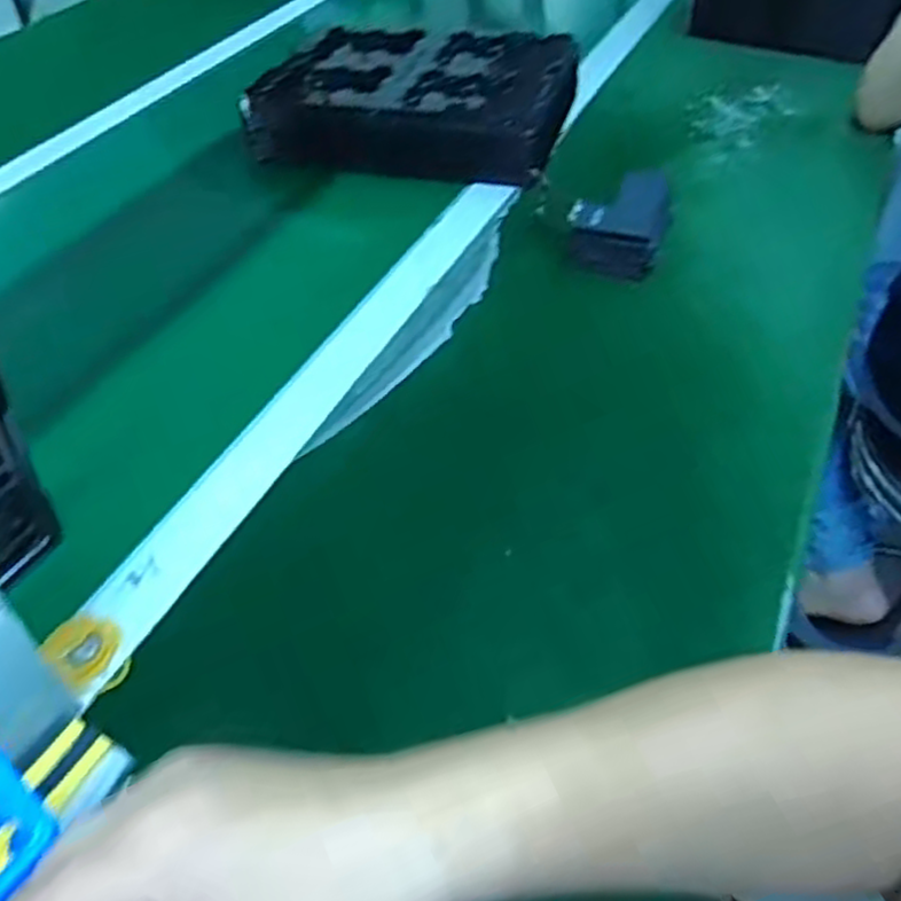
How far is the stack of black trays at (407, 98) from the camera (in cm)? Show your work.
Edges: (243, 93), (567, 112)
True size ≈ 31.8 cm
Size in the image = √((567 − 243)² + (112 − 93)²) = 325 px
Focal length ≈ 810 px
Depth = focal length × true size ÷ size in the image = 810 × 31.8 ÷ 325 = 79.3 cm
